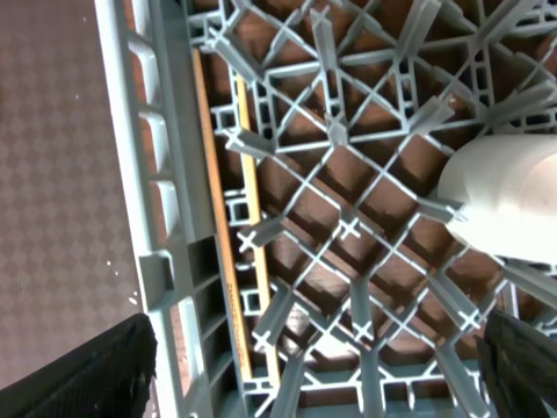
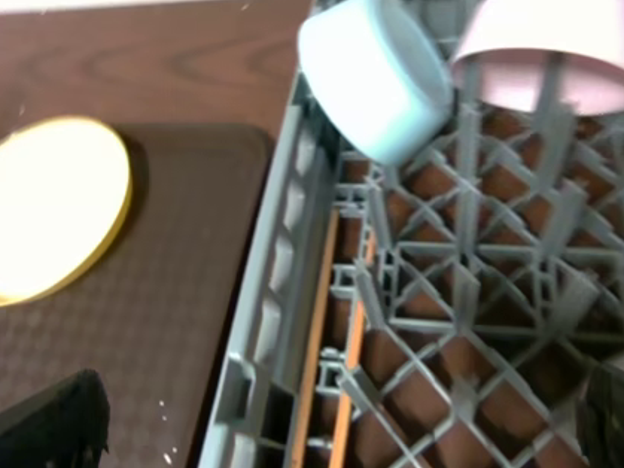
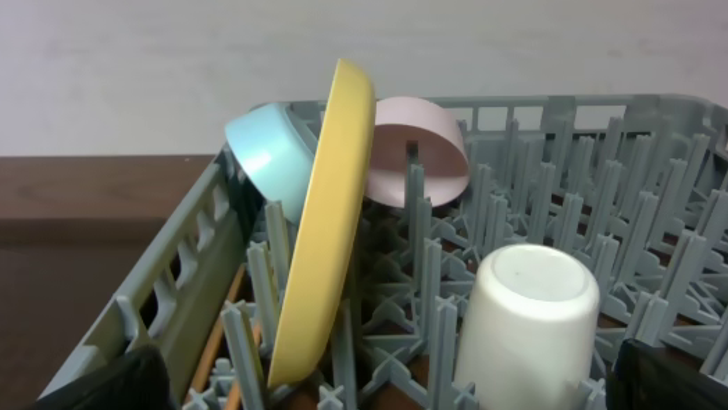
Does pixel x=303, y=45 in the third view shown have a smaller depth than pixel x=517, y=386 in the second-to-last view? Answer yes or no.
no

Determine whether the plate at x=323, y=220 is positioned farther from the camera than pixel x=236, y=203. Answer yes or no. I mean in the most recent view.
no

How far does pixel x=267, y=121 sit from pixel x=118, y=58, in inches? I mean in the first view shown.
4.2 in

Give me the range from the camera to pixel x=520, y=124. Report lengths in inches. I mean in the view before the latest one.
14.2 in

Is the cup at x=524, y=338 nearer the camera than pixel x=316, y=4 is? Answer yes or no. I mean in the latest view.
yes

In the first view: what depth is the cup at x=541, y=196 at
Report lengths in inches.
6.1 in

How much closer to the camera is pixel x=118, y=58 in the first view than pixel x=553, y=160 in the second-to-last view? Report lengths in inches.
3.9 in

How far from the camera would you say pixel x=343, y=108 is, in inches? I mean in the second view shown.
11.1 in

